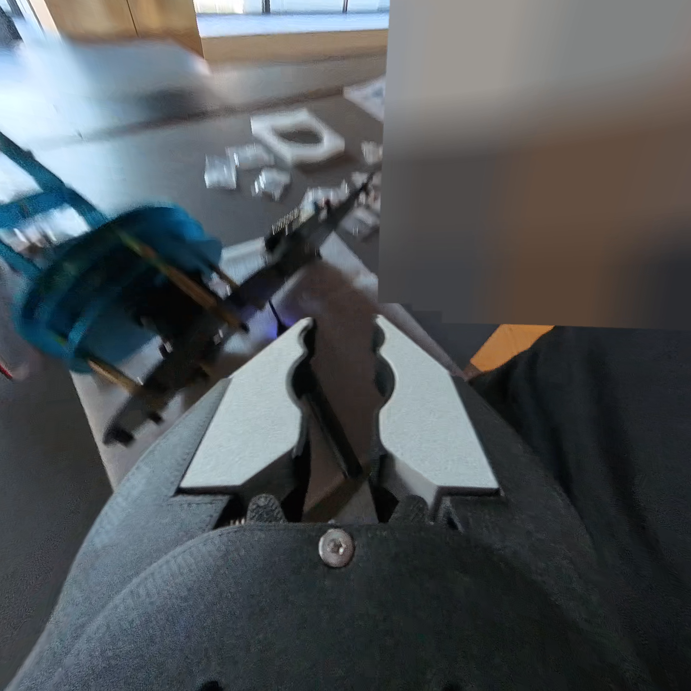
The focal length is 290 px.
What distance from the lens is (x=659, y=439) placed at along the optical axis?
16.1 cm

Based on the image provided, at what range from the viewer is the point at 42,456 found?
213 millimetres

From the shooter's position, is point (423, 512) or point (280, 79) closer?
point (423, 512)

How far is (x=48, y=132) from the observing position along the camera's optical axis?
1.325ft

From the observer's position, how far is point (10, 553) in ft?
0.606

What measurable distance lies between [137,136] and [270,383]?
556 mm

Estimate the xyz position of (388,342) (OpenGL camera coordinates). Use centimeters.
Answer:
(1.7, 0.1, -11.2)

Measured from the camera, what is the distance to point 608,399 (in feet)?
0.643

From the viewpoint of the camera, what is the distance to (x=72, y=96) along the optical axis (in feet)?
1.507

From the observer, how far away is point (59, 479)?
208 mm

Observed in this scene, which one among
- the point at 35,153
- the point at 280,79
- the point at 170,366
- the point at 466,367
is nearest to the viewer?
the point at 170,366

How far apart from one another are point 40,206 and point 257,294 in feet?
0.486

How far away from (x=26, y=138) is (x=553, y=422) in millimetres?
703

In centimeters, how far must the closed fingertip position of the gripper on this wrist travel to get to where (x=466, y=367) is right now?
22.9

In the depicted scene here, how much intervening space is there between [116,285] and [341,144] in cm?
49.3

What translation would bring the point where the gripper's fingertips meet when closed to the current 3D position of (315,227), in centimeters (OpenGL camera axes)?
(-2.2, 7.2, -6.1)

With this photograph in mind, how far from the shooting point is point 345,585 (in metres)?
0.046

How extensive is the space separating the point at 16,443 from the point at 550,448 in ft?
1.349

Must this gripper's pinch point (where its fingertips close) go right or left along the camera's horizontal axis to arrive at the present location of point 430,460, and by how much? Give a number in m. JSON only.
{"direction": "right", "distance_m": 0.021}

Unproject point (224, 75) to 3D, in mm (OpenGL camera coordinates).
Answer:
(-249, 553, -595)

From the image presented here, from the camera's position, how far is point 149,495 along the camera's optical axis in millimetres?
62

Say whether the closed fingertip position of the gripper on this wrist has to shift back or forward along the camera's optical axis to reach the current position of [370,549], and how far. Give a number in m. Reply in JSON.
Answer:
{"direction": "back", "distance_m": 0.103}

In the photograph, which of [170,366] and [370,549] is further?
[170,366]

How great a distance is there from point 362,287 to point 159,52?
2.106 meters

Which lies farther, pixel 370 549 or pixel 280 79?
pixel 280 79

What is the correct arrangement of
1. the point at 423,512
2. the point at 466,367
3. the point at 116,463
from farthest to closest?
the point at 466,367 → the point at 116,463 → the point at 423,512

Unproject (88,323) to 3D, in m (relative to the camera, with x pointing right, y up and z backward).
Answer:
(-0.129, 0.011, -0.145)
